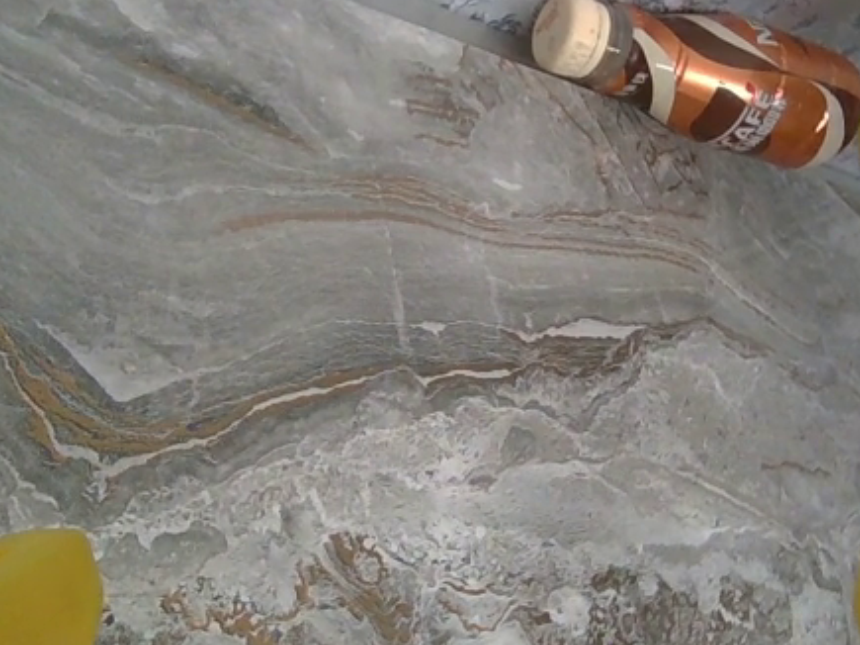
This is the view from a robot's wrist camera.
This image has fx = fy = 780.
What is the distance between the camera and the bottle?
About 33.0 cm
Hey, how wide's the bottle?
About 5.2 cm
